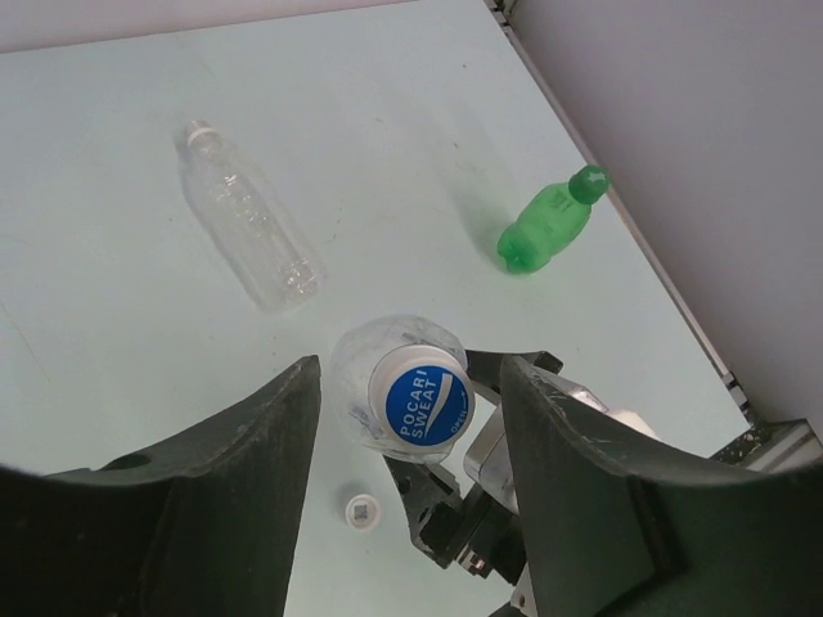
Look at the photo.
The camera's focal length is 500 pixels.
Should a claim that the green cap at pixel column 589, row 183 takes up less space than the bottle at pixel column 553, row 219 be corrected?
no
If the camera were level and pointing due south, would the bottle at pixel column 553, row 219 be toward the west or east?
west
